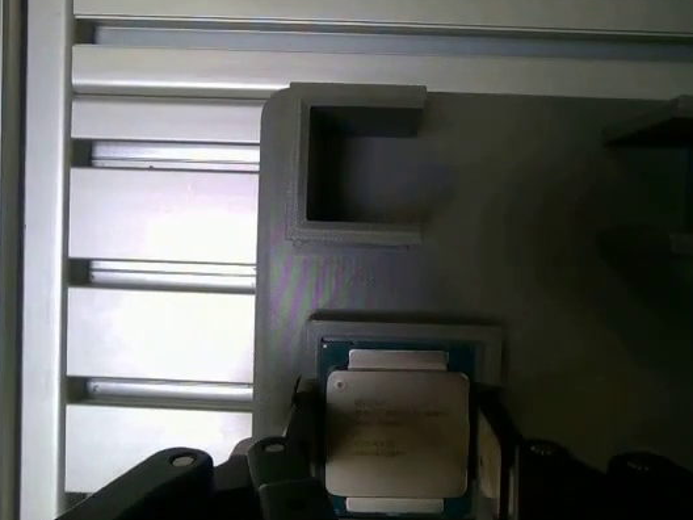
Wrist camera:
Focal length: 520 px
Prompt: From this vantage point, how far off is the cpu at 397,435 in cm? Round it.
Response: 15 centimetres

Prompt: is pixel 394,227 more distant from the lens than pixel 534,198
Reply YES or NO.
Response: NO

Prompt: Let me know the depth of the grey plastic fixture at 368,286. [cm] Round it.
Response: 16 centimetres

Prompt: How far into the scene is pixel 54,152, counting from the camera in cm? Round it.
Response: 17 centimetres

